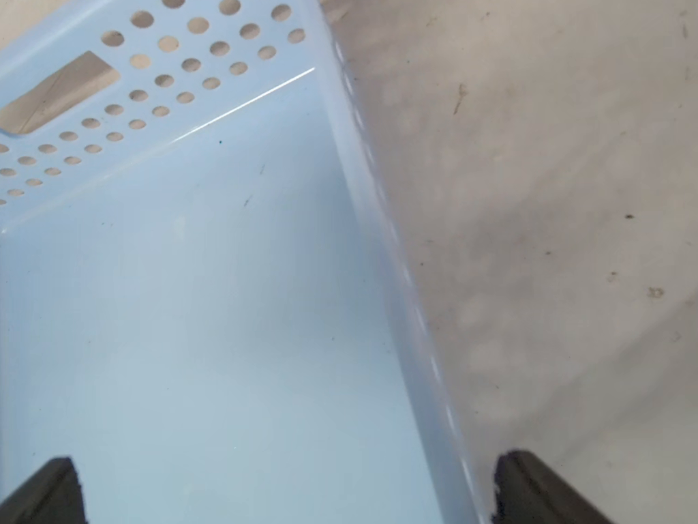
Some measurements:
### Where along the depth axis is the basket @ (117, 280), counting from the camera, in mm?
Around 245mm.

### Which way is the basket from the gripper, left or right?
Left.

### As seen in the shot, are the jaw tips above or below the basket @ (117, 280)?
Below.

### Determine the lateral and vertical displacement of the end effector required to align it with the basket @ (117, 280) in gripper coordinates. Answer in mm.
Left: 91mm, down: 49mm.

